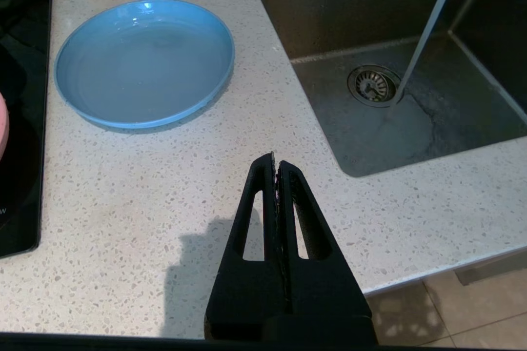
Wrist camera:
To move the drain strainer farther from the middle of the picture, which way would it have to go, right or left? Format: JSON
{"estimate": "right"}
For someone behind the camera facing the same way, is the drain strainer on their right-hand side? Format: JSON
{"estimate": "yes"}
